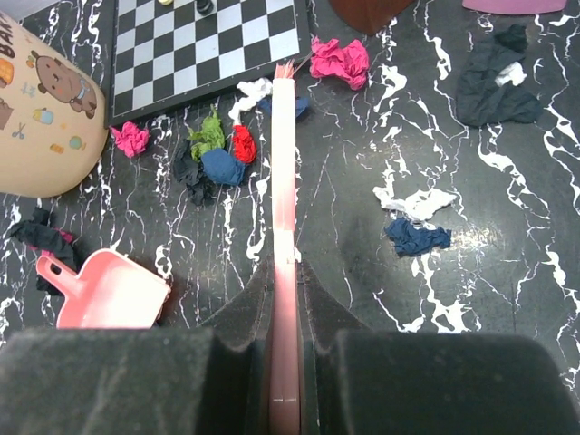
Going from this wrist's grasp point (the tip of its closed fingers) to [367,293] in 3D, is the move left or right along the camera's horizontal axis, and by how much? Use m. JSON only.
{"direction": "right", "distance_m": 0.078}

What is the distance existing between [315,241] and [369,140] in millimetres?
124

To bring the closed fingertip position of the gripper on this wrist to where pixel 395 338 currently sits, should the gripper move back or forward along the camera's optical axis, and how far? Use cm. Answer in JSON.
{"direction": "back", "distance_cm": 11.5}

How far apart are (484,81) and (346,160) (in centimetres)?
15.0

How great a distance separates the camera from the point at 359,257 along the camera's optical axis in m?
0.361

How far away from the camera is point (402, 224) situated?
0.334 m

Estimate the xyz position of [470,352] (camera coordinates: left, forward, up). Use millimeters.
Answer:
(-17, 33, -12)

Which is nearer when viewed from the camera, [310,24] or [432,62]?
[432,62]

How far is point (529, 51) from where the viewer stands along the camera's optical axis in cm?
34.4

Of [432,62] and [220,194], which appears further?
[220,194]

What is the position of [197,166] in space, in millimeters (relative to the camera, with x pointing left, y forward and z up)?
(116, 442, 68)

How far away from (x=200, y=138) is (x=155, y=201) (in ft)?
0.344

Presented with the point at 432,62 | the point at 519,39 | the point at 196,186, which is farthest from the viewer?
the point at 196,186

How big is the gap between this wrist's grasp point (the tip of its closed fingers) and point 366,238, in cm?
22.8

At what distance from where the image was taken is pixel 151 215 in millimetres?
469

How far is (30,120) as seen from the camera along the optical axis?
16.33 inches

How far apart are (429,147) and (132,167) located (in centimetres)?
39.0

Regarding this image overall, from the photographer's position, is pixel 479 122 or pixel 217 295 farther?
pixel 217 295

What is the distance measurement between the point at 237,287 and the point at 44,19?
661mm

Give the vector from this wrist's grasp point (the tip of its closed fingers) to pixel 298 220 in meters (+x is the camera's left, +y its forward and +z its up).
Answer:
(-0.010, 0.244, 0.020)

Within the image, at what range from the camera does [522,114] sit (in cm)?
32.9

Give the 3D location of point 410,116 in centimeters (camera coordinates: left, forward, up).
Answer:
(-12.7, 37.3, 11.0)

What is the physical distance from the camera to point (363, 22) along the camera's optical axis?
1.306ft

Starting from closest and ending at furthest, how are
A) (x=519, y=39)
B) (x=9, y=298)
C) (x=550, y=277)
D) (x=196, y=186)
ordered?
(x=550, y=277)
(x=519, y=39)
(x=196, y=186)
(x=9, y=298)

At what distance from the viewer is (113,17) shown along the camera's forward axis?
575 millimetres

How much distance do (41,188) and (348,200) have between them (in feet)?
1.428

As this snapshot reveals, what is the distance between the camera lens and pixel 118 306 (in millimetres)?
456
